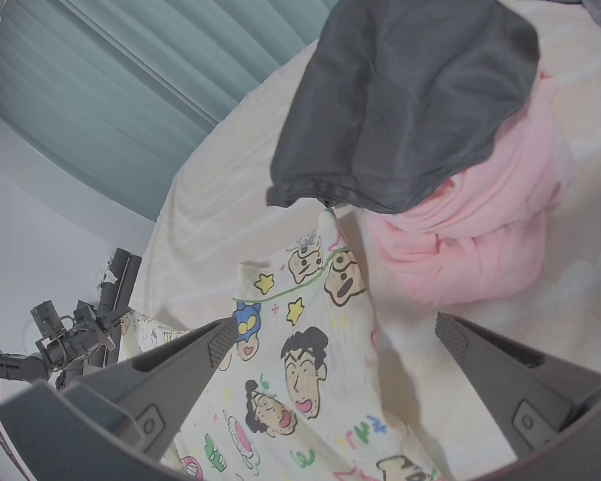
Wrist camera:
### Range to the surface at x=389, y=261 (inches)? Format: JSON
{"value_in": 5.0}

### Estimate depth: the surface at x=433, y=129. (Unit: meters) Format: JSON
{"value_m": 0.080}

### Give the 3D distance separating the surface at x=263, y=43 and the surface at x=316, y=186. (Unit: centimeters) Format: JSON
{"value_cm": 128.6}

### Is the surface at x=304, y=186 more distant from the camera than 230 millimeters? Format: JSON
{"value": false}

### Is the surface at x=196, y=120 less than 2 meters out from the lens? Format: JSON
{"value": true}

